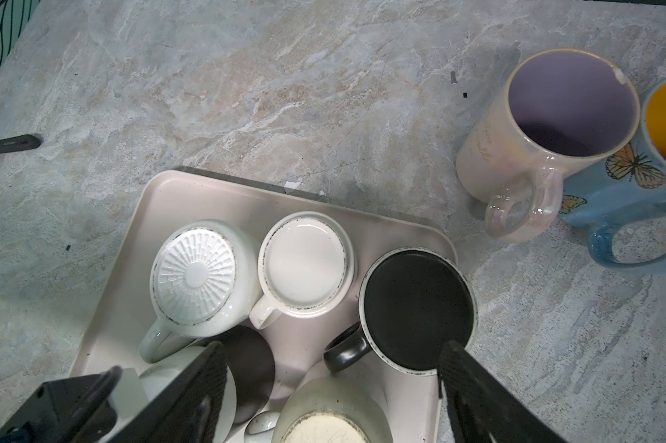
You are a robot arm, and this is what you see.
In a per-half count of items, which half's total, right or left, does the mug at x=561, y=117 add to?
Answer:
right
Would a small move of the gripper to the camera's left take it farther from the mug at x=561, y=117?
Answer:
yes
